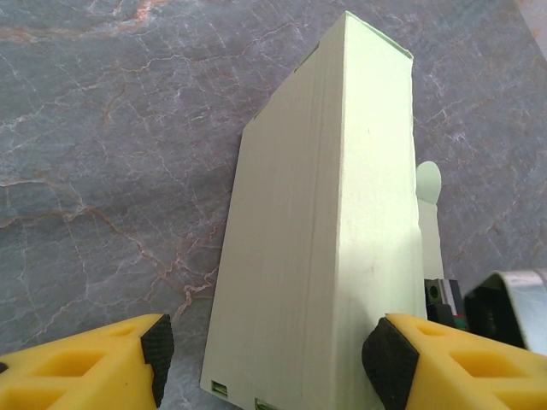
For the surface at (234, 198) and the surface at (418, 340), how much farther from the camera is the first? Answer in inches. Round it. 5in.
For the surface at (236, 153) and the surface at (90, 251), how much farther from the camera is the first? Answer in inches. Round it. 2in.
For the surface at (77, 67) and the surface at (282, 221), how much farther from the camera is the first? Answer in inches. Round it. 2in.
